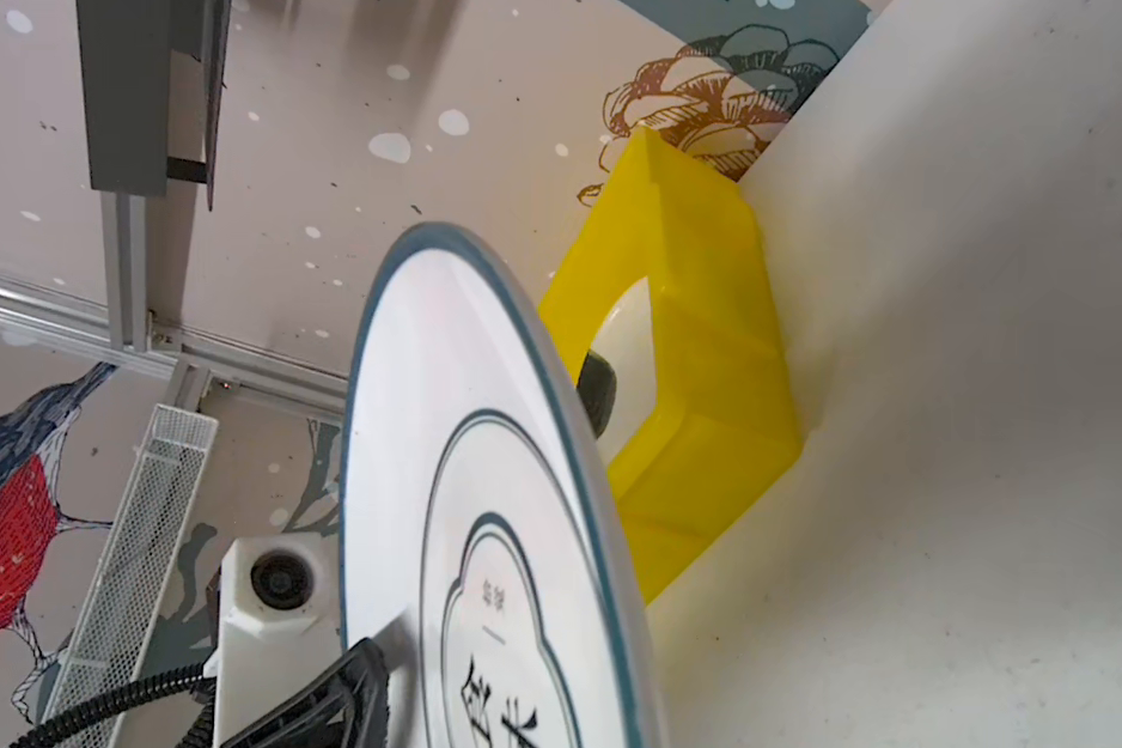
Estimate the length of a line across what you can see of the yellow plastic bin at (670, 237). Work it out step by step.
Actual span ≈ 24.7 cm
Edges: (612, 171), (738, 515)
Span in the image = sqrt((738 - 612)^2 + (515 - 171)^2) = 366 px
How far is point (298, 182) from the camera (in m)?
0.674
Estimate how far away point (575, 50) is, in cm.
56.0
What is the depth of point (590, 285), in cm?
61.8
